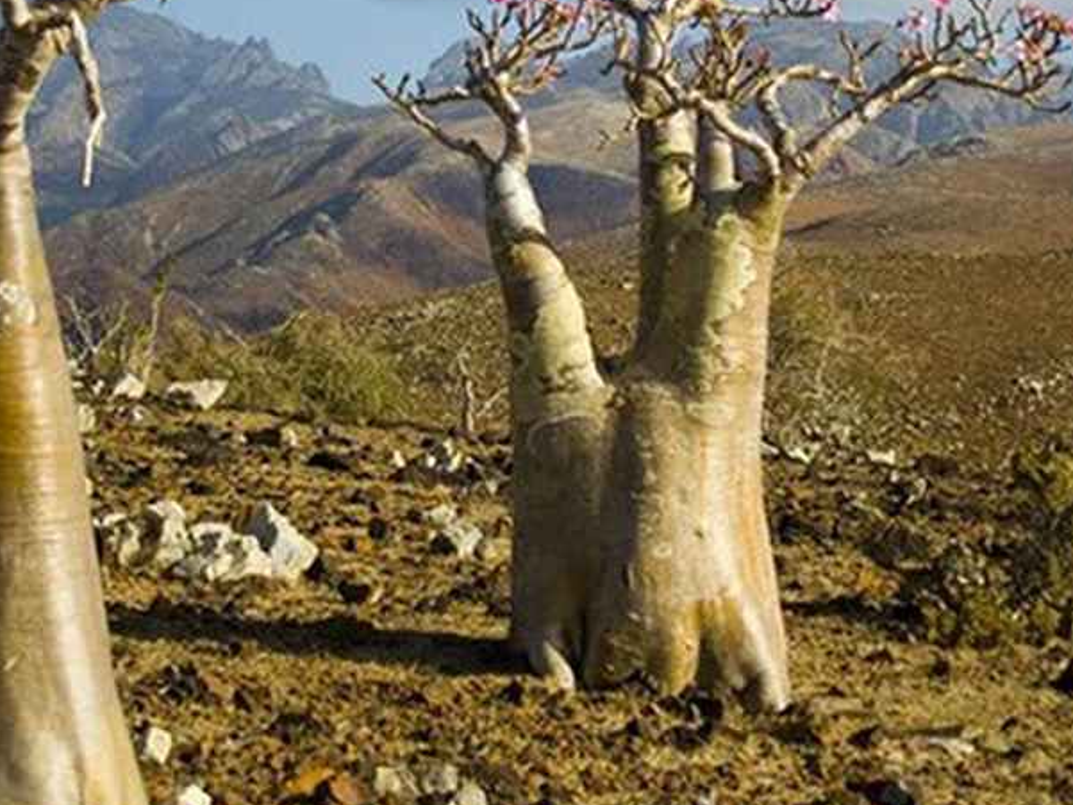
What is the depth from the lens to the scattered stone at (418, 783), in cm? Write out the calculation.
Opposite edges: (371, 782), (465, 782)
Actual span across the line of sight ≈ 35.7 cm
Span in pixels = 465 - 371 = 94 px
Focal length ≈ 1770 px
Depth = focal length × actual span / span in pixels = 1770 × 35.7 / 94 = 672.2 cm
